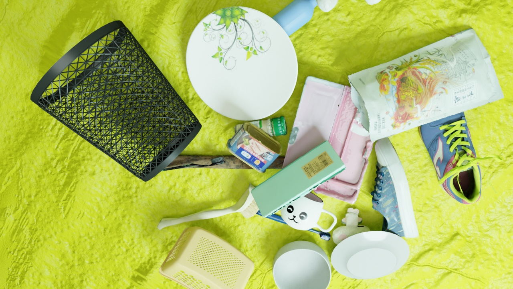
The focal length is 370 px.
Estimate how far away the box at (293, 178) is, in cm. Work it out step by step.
Edges: (256, 205), (337, 154)
True size across the line of sight ~ 18.5 cm
Size in the image = sqrt((337 - 256)**2 + (205 - 154)**2) = 96 px
Distance from the camera = focal length * true size / size in the image = 370 * 18.5 / 96 = 71.3 cm
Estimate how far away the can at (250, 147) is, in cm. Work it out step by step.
Edges: (235, 133), (273, 161)
True size across the line of sight ~ 9.8 cm
Size in the image = sqrt((273 - 235)**2 + (161 - 133)**2) = 47 px
Distance from the camera = focal length * true size / size in the image = 370 * 9.8 / 47 = 77.1 cm
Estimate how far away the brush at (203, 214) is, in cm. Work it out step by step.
Edges: (157, 226), (253, 188)
True size across the line of sight ~ 23.8 cm
Size in the image = sqrt((253 - 157)**2 + (226 - 188)**2) = 103 px
Distance from the camera = focal length * true size / size in the image = 370 * 23.8 / 103 = 85.5 cm
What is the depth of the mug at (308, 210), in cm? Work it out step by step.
Edges: (281, 215), (335, 216)
True size across the line of sight ~ 11.8 cm
Size in the image = sqrt((335 - 281)**2 + (216 - 215)**2) = 54 px
Distance from the camera = focal length * true size / size in the image = 370 * 11.8 / 54 = 80.9 cm
